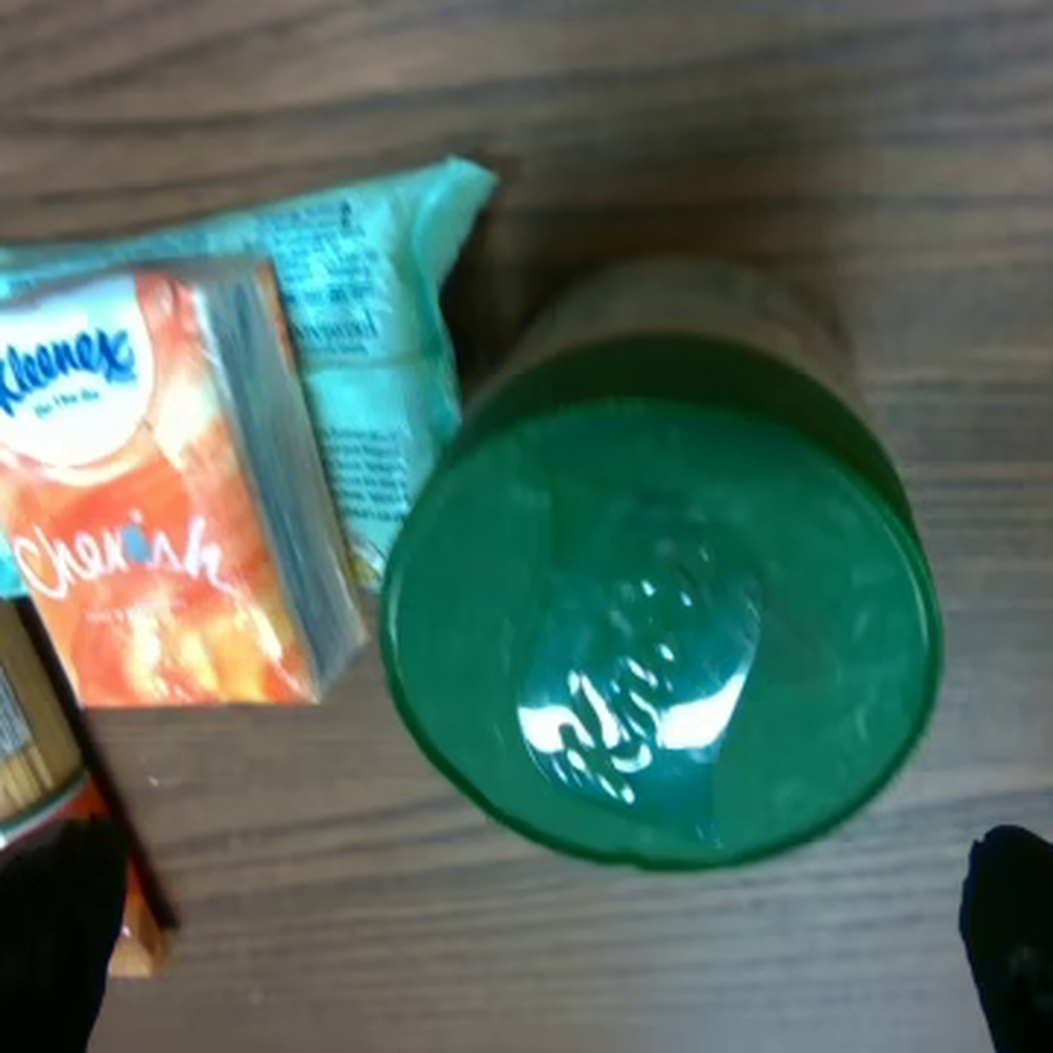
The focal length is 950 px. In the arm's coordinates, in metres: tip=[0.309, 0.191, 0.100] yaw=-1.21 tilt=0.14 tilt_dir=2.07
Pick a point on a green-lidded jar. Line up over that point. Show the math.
Green-lidded jar: pixel (650, 598)
Going straight down, the gripper lands at: (572, 731)
Gap right in the picture ≈ 0.008 m
Gap up in the picture ≈ 0.018 m
Picture right, in the arm's axes = (cos(yaw), sin(yaw)) = (cos(-1.21), sin(-1.21)) = (0.353, -0.936)
Picture up, in the arm's axes = (-sin(yaw), cos(yaw)) = (0.936, 0.353)
Move = gap right × picture right + gap up × picture up = 0.008 × (0.353, -0.936) + 0.018 × (0.936, 0.353) = (0.020, -0.001) m
New position = tip + move = (0.309, 0.191) + (0.020, -0.001) = (0.329, 0.190) m
Distance to move = √(0.020² + (-0.001)²) = 0.02002 m
Lined up before the move (within 0.02 m)? 0.02002 ≥ 0.02, so no
